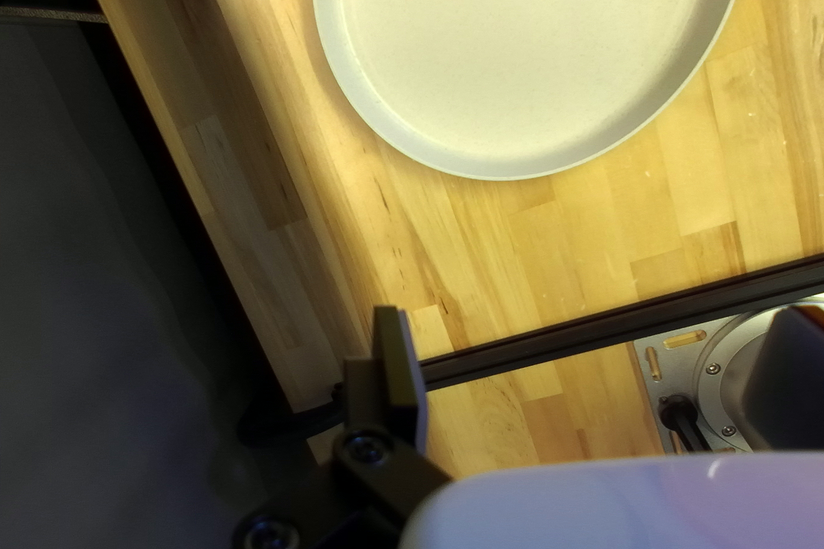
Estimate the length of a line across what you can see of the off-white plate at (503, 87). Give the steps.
Physical size ≈ 21.4 cm
Opposite edges: (342, 89), (680, 89)
Size in the image = 680 − 342 = 338 px
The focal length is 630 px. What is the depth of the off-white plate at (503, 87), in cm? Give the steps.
Distance from the camera = focal length × physical size ÷ size in the image = 630 × 21.4 ÷ 338 = 39.9 cm
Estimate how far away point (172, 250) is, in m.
0.655
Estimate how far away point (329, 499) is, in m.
0.100
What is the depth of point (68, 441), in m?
0.449
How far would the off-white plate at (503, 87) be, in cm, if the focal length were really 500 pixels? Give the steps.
Distance from the camera = focal length × physical size ÷ size in the image = 500 × 21.4 ÷ 338 = 31.7 cm
